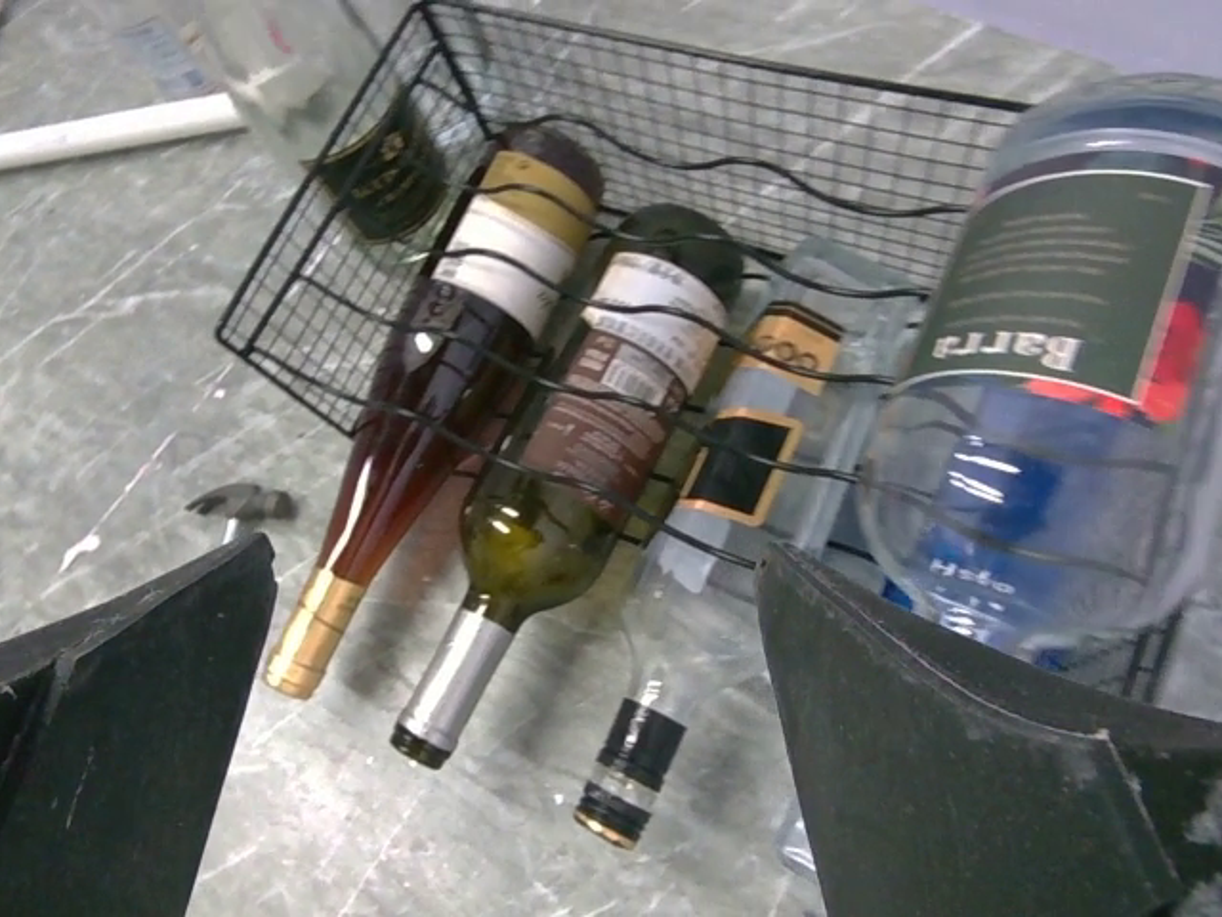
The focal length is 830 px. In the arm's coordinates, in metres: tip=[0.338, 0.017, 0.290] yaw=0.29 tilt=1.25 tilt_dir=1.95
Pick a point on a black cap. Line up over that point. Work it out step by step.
Black cap: at (648, 734)
Spot straight below the gripper: (671, 682)
Offset right in the image ≈ -0.010 m
Offset up in the image ≈ -0.021 m
Image right, in the arm's axes = (cos(yaw), sin(yaw)) = (cos(0.29), sin(0.29)) = (0.958, 0.286)
Image up, in the arm's axes = (-sin(yaw), cos(yaw)) = (-0.286, 0.958)
Move = offset right * image right + offset up * image up = -0.010 * (0.958, 0.286) + (-0.021) * (-0.286, 0.958) = (-0.004, -0.023) m
Goal = tip + move = (0.338, 0.017) + (-0.004, -0.023) = (0.334, -0.006) m
Distance to move = sqrt((-0.004)^2 + (-0.023)^2) = 0.023 m
Lined up before moving (within 0.02 m)? 0.023 >= 0.02, so no
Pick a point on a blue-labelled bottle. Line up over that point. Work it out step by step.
Blue-labelled bottle: at (1064, 425)
Spot straight below the gripper: (671, 682)
Offset right in the image ≈ 0.122 m
Offset up in the image ≈ 0.047 m
Image right, in the arm's axes = (cos(yaw), sin(yaw)) = (cos(0.29), sin(0.29)) = (0.958, 0.286)
Image up, in the arm's axes = (-sin(yaw), cos(yaw)) = (-0.286, 0.958)
Move = offset right * image right + offset up * image up = 0.122 * (0.958, 0.286) + 0.047 * (-0.286, 0.958) = (0.103, 0.080) m
Goal = tip + move = (0.338, 0.017) + (0.103, 0.080) = (0.441, 0.097) m
Distance to move = sqrt(0.103^2 + 0.080^2) = 0.130 m
Lined up before moving (within 0.02 m)? 0.130 >= 0.02, so no
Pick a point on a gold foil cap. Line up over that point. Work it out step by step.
Gold foil cap: at (333, 597)
Spot straight below the gripper: (671, 682)
Offset right in the image ≈ -0.168 m
Offset up in the image ≈ 0.047 m
Image right, in the arm's axes = (cos(yaw), sin(yaw)) = (cos(0.29), sin(0.29)) = (0.958, 0.286)
Image up, in the arm's axes = (-sin(yaw), cos(yaw)) = (-0.286, 0.958)
Move = offset right * image right + offset up * image up = -0.168 * (0.958, 0.286) + 0.047 * (-0.286, 0.958) = (-0.174, -0.003) m
Goal = tip + move = (0.338, 0.017) + (-0.174, -0.003) = (0.164, 0.014) m
Distance to move = sqrt((-0.174)^2 + (-0.003)^2) = 0.174 m
Lined up before moving (within 0.02 m)? 0.174 >= 0.02, so no
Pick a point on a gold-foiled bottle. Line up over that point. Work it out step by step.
Gold-foiled bottle: at (474, 323)
Spot straight below the gripper: (671, 682)
Offset right in the image ≈ -0.088 m
Offset up in the image ≈ 0.177 m
Image right, in the arm's axes = (cos(yaw), sin(yaw)) = (cos(0.29), sin(0.29)) = (0.958, 0.286)
Image up, in the arm's axes = (-sin(yaw), cos(yaw)) = (-0.286, 0.958)
Move = offset right * image right + offset up * image up = -0.088 * (0.958, 0.286) + 0.177 * (-0.286, 0.958) = (-0.135, 0.144) m
Goal = tip + move = (0.338, 0.017) + (-0.135, 0.144) = (0.203, 0.161) m
Distance to move = sqrt((-0.135)^2 + 0.144^2) = 0.197 m
Lined up before moving (within 0.02 m)? 0.197 >= 0.02, so no
